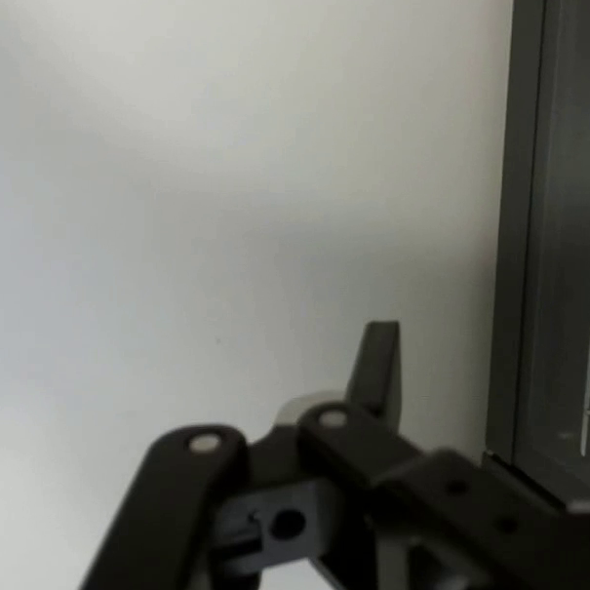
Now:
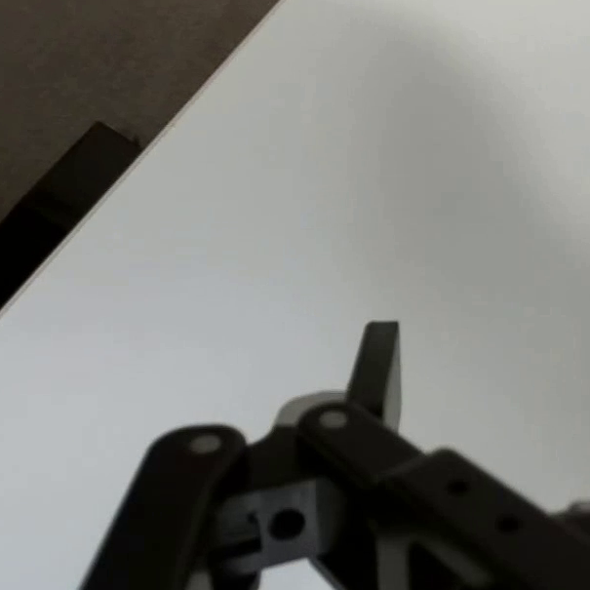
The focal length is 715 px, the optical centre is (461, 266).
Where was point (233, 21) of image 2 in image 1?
out of view
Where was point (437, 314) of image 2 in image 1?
out of view
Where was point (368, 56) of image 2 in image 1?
out of view
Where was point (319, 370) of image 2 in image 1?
out of view
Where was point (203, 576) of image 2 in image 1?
on the gripper
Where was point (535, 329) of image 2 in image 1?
[112, 269]
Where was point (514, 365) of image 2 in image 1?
[91, 305]
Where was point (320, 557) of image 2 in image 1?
on the gripper
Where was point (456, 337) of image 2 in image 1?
[23, 285]
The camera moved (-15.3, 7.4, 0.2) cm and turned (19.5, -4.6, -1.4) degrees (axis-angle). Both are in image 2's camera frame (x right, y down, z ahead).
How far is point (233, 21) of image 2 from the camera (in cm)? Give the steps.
In image 1: out of view, so can't triangulate
Estimated depth ≈ 108.3 cm
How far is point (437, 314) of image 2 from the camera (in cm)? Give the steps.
In image 1: out of view, so can't triangulate
Estimated depth ≈ 28.2 cm
